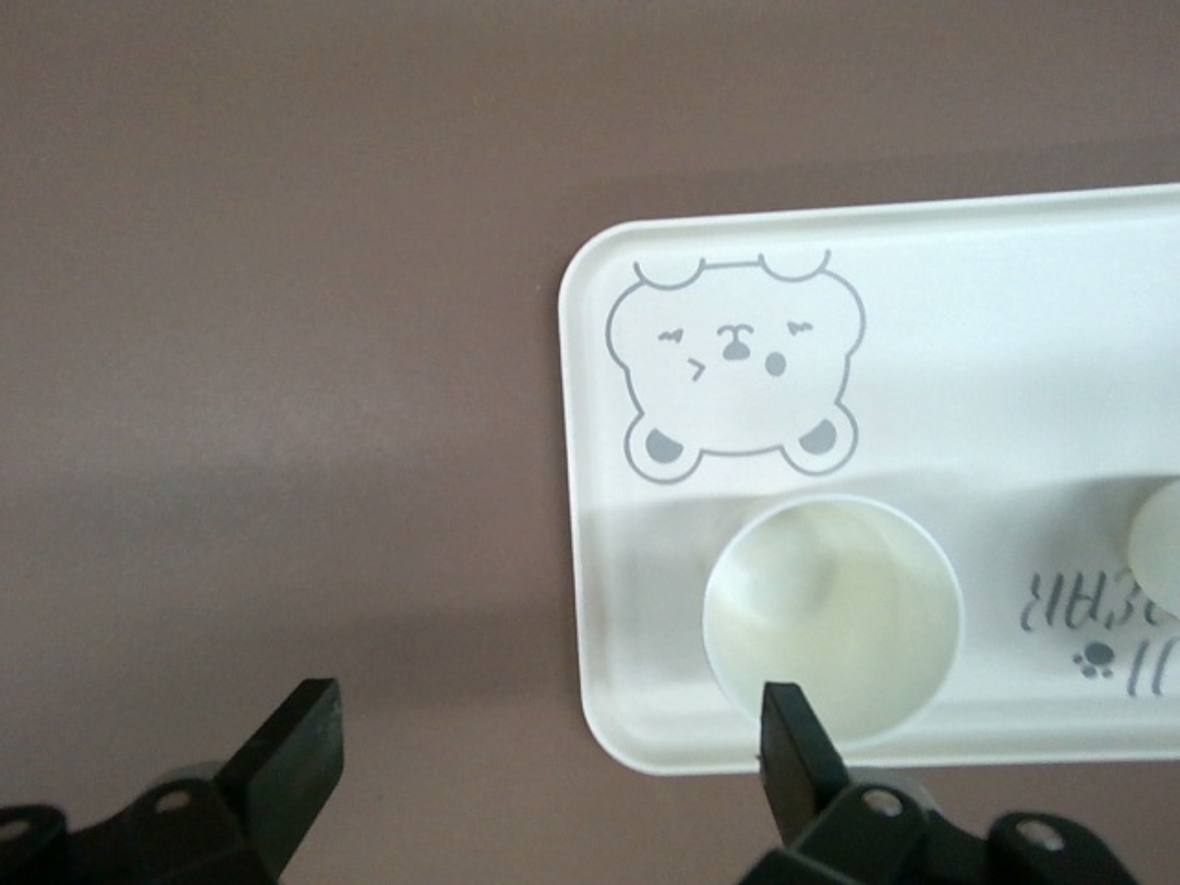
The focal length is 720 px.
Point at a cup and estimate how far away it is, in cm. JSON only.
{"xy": [834, 598], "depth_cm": 29.1}
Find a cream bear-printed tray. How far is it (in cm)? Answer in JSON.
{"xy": [961, 360], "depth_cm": 28.5}
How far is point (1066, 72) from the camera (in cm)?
27.9
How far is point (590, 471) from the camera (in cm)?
29.4
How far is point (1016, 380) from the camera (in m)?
0.284
